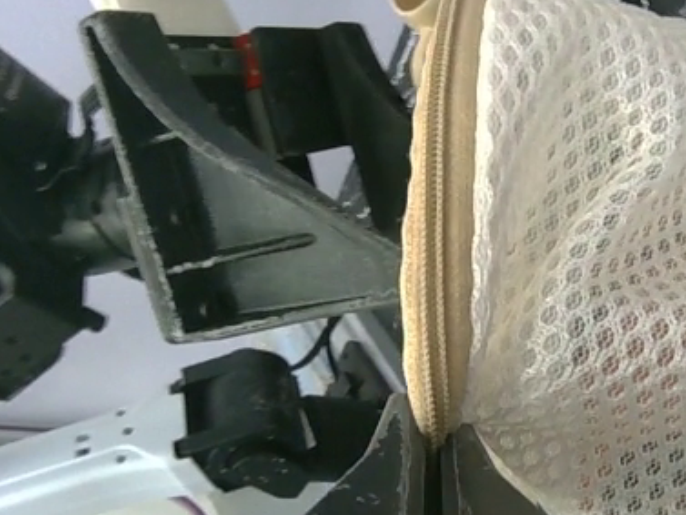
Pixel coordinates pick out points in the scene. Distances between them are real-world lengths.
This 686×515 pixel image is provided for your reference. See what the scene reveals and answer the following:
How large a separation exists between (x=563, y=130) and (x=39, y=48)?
0.595 meters

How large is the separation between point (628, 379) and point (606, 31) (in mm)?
71

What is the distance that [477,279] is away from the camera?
0.404 ft

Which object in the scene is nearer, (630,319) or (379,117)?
(630,319)

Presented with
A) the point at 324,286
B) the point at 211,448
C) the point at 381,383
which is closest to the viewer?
the point at 324,286

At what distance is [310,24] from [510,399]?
60.5 cm

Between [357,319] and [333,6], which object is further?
[333,6]

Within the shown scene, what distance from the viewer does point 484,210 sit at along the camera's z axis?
4.93 inches

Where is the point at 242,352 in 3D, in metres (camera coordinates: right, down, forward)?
(-0.066, 0.064, 0.489)

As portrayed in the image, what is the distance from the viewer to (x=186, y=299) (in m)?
0.233

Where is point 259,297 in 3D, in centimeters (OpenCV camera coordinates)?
(-2.6, 1.3, 23.4)

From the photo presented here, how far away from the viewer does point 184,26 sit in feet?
0.896

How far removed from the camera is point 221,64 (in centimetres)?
27.4

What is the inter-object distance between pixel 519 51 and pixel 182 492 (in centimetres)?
40.5

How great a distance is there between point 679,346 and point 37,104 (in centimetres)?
25.5

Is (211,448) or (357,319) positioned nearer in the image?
(211,448)

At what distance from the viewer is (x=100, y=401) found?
814mm

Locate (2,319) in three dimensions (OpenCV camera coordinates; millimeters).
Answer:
(-144, 27, 325)

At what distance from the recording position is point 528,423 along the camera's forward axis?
0.130m

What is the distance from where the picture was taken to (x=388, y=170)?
0.306m

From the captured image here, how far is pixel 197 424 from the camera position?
0.454 meters

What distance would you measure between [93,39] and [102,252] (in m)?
0.117

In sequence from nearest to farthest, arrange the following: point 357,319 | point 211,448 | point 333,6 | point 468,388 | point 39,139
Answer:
point 468,388 < point 39,139 < point 211,448 < point 357,319 < point 333,6
